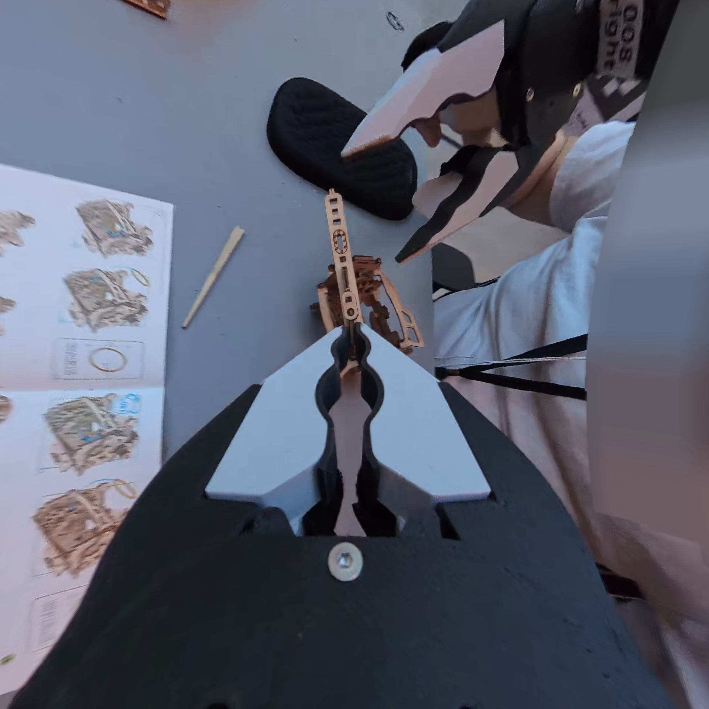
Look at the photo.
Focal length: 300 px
Is the slotted wooden strip at <342, 261> or is pixel <351, 524> the farther one from the camera?
=> pixel <351, 524>
Give the depth of pixel <10, 227> relative to the camera. In millimetres, please.
=> 192
Which one is more in the foreground, pixel <37, 471> or pixel <64, 261>?
=> pixel <37, 471>
Could you work out the distance between the slotted wooden strip at <342, 261> and pixel <37, 471>? In millimetres, please.
=> 209
If I'm looking through this camera, how far away is pixel <680, 690>? In millimetres, please.
=> 196
Report the depth value at pixel <28, 84>. In millimetres, please.
=> 217
